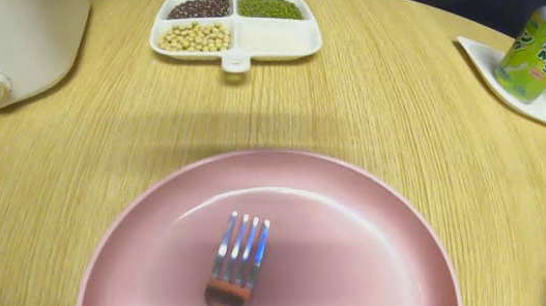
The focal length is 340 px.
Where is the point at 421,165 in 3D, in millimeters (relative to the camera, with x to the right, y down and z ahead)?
(116, 5, 251)

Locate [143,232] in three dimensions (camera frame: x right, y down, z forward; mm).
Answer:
(-73, 49, 176)

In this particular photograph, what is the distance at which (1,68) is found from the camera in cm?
21.3

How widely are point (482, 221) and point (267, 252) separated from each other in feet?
0.57

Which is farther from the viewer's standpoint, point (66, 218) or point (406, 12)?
point (406, 12)

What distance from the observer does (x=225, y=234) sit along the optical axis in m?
0.19

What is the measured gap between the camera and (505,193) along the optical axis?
0.24 meters

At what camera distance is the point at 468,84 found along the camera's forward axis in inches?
13.11

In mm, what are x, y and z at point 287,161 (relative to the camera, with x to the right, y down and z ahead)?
(9, 6, 208)

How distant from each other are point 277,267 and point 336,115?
0.494 ft

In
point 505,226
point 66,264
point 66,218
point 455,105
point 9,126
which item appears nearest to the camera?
point 66,264

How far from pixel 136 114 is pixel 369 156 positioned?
0.19 m

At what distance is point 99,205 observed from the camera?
0.21 meters

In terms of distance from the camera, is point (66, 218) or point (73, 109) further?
point (73, 109)

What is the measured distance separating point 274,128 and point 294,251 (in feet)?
0.37

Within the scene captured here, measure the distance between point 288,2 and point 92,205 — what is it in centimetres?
34.1

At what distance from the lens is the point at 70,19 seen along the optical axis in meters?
0.29

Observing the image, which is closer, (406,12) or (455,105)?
(455,105)

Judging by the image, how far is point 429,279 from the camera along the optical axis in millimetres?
174

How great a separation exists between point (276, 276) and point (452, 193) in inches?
6.19

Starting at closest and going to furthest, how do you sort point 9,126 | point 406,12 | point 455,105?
point 9,126
point 455,105
point 406,12

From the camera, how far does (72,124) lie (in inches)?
9.95

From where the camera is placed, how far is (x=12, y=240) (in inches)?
7.16
